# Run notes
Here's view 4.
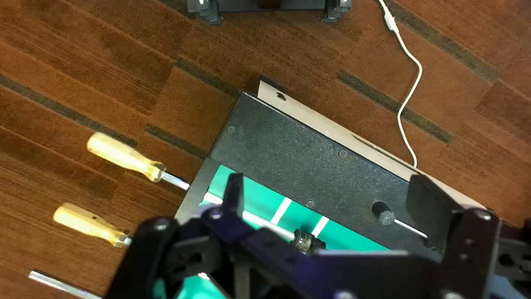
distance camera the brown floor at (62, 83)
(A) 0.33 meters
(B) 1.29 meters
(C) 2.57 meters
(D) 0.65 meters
(B)

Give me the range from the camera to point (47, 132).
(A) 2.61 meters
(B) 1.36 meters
(B)

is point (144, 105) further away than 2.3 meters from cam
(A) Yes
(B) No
(B)

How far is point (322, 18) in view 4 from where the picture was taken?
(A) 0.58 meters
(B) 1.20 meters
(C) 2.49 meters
(B)

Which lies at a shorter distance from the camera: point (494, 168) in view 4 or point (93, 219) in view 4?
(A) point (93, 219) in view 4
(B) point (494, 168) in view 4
(A)

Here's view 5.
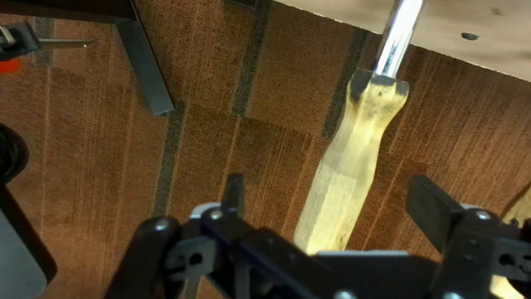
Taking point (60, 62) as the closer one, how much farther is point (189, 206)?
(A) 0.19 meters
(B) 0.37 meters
(A)

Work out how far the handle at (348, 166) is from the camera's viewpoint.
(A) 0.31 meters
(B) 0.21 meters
(B)

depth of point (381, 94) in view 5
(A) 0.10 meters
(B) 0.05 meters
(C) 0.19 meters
(C)

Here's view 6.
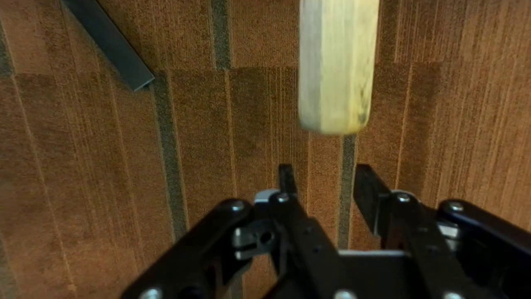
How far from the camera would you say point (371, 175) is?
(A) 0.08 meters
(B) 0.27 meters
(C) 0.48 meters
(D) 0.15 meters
(D)

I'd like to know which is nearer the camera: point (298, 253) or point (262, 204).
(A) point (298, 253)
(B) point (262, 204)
(A)

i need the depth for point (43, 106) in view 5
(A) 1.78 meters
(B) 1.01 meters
(B)

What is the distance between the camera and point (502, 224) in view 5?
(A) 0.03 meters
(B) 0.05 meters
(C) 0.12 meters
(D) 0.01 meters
(C)

